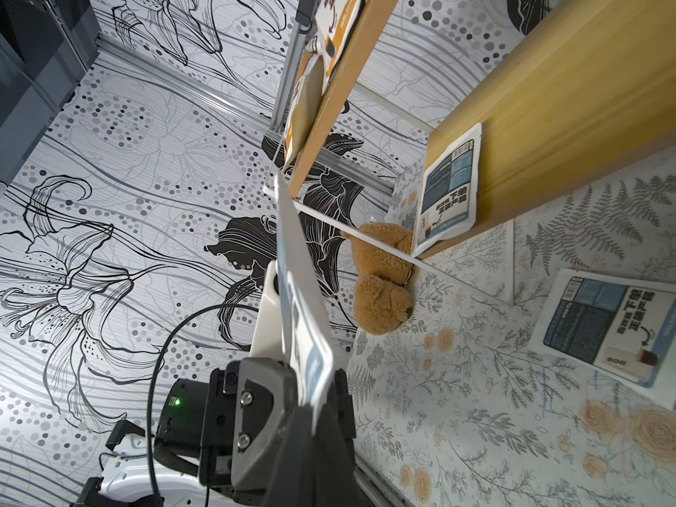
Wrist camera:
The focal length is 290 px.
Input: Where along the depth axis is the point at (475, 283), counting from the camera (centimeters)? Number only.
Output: 49.5
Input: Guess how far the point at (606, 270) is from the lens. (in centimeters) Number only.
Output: 33.8
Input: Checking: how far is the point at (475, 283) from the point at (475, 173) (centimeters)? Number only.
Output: 24.1
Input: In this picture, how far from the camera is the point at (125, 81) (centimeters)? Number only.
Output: 77.8
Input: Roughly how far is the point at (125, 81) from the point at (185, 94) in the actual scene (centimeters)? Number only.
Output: 16.0
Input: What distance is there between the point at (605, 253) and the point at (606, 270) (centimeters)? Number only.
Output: 1.8
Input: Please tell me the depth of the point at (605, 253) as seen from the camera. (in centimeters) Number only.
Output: 34.4
